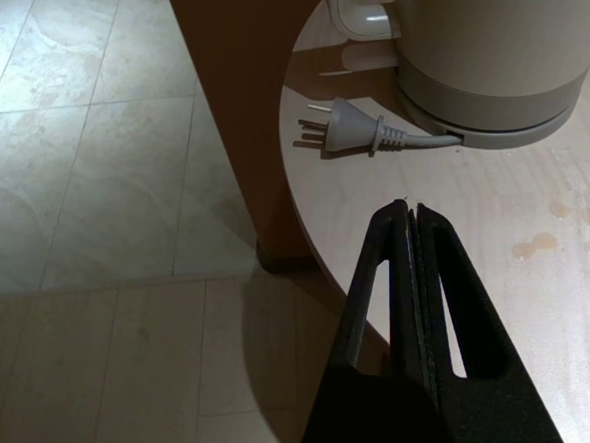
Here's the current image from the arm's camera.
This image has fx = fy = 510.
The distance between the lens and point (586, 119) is 36cm.
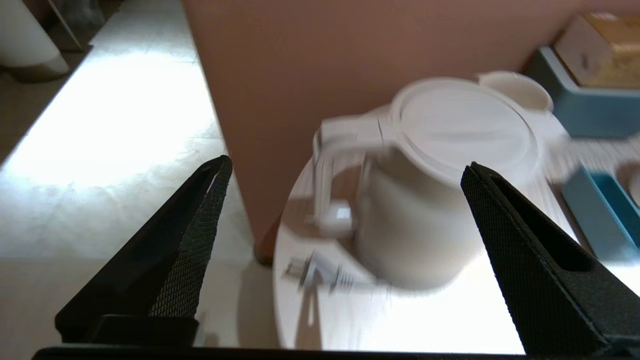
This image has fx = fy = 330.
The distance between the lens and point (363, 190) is 32cm.
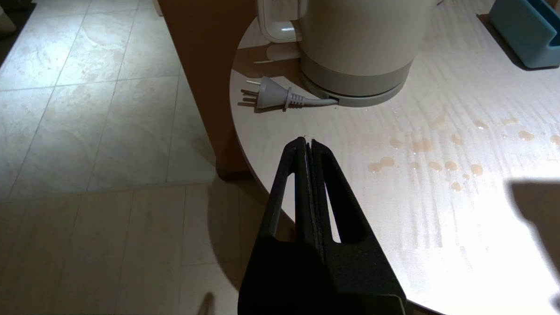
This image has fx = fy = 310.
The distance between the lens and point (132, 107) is 137cm.
